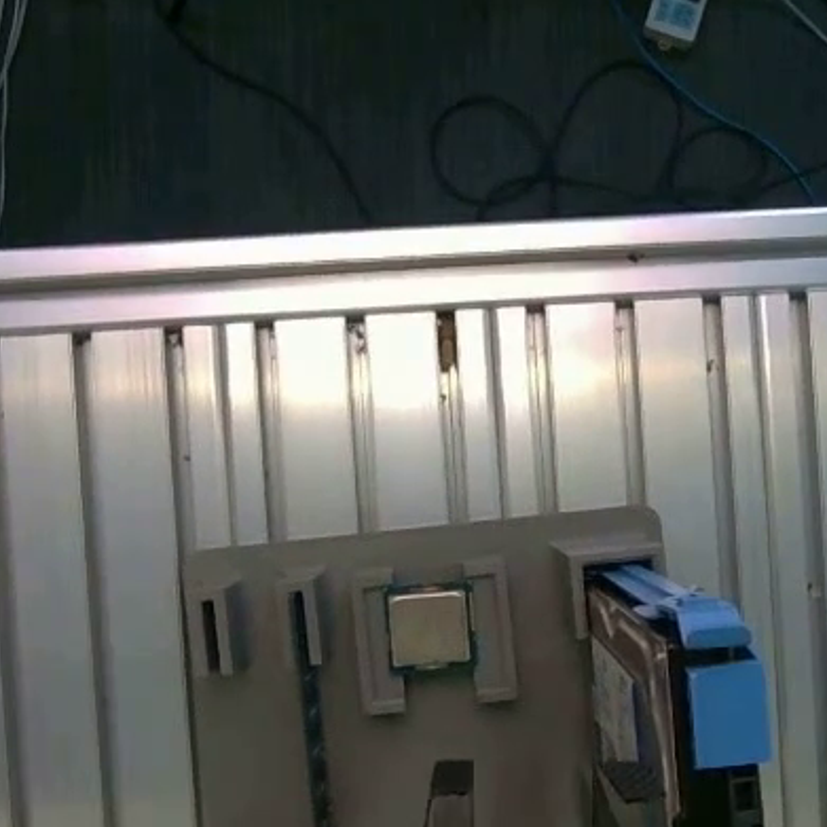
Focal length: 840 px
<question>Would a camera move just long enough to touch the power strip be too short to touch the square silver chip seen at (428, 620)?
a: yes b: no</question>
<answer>b</answer>
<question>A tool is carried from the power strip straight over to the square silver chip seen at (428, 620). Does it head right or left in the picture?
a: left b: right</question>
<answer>a</answer>
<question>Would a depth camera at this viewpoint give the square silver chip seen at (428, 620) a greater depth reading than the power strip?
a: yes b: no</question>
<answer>b</answer>
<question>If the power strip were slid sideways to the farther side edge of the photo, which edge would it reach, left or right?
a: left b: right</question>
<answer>a</answer>
